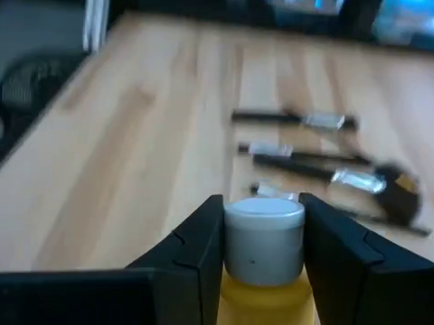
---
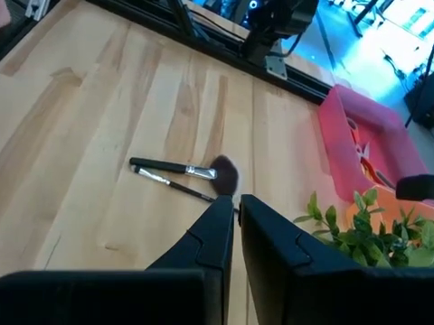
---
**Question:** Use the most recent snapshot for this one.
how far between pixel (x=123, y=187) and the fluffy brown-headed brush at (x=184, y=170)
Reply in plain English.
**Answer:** I get 8.5 cm.

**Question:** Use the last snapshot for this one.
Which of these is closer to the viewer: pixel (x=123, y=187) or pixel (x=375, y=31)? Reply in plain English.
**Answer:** Pixel (x=123, y=187) is in front.

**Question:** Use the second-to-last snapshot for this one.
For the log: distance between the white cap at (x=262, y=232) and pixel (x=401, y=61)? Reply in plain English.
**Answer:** Around 48.7 cm.

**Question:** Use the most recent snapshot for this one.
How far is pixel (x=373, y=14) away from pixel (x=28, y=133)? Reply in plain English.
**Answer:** About 546.2 cm.

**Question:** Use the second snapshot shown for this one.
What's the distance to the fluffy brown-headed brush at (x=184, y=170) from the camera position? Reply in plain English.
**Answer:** Looks like 39.6 cm.

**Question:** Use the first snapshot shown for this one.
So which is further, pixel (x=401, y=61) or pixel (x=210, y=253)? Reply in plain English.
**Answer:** Pixel (x=401, y=61) is farther.

